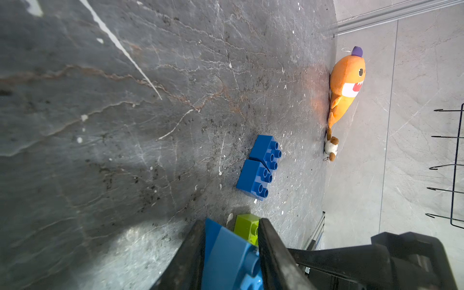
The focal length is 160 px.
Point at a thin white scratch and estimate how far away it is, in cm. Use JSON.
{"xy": [104, 27], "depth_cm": 7.7}
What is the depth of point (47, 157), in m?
0.07
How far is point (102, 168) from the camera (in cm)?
8.0
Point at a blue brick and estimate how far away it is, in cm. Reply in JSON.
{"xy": [255, 177], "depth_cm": 16.2}
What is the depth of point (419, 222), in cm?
52.3
